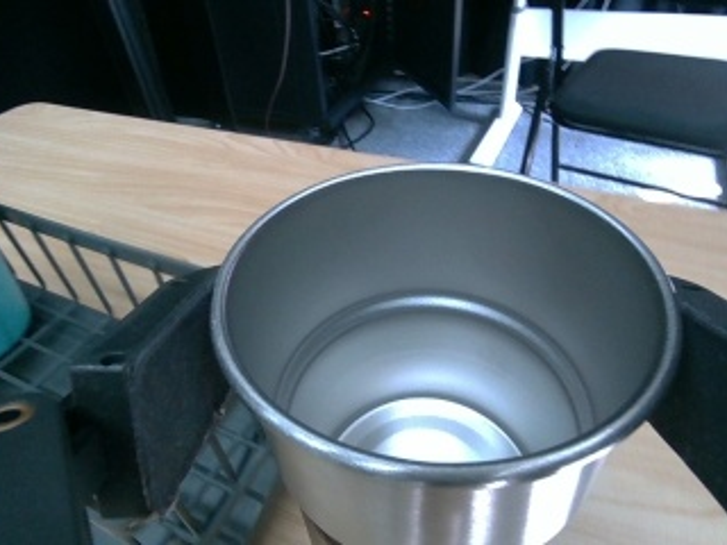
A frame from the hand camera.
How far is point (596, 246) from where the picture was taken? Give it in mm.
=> 93
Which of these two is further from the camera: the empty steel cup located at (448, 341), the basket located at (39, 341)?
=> basket
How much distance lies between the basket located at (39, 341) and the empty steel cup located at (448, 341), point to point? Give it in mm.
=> 232
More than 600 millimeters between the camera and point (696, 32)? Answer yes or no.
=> yes
